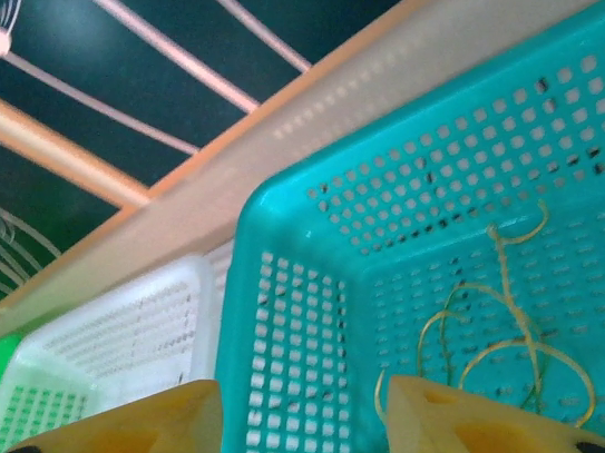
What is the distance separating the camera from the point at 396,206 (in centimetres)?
29.9

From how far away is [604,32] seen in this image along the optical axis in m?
0.20

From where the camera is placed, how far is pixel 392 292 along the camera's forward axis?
1.065ft

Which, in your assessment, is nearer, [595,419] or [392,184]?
[595,419]

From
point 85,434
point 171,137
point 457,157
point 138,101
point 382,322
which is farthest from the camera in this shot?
point 171,137

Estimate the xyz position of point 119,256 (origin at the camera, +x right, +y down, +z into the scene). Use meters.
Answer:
(-0.213, 0.035, 0.507)

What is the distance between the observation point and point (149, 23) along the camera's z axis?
0.30 meters

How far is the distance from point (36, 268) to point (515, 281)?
0.53 metres

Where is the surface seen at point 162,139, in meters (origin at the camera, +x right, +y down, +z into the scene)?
(-0.122, -0.075, 0.381)

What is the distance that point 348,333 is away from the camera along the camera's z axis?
317mm

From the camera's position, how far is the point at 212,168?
1.328 feet

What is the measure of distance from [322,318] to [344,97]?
0.17 m

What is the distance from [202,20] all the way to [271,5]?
0.05m

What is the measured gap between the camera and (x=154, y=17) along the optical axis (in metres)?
0.30

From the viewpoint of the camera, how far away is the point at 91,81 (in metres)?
0.33

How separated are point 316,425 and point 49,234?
1.223 feet

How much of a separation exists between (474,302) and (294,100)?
202mm

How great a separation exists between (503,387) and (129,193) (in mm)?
360

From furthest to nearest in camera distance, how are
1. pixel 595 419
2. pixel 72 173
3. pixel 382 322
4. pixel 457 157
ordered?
pixel 72 173 → pixel 382 322 → pixel 457 157 → pixel 595 419

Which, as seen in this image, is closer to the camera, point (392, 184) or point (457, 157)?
point (457, 157)

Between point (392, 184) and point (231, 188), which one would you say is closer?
point (392, 184)

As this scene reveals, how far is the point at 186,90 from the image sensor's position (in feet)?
1.12

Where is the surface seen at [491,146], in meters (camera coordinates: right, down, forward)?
(0.109, -0.046, 0.255)
